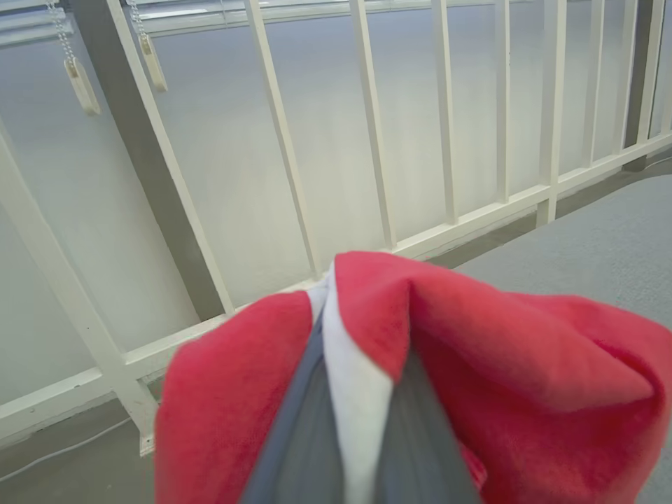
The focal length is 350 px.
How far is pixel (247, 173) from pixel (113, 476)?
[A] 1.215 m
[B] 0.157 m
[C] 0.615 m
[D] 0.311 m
C

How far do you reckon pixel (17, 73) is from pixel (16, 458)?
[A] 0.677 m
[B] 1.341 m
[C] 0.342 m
A

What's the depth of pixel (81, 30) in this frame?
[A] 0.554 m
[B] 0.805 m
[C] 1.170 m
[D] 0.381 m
A

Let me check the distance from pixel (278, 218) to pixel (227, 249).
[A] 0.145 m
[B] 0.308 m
A

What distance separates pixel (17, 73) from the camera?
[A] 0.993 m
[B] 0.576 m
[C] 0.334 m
B

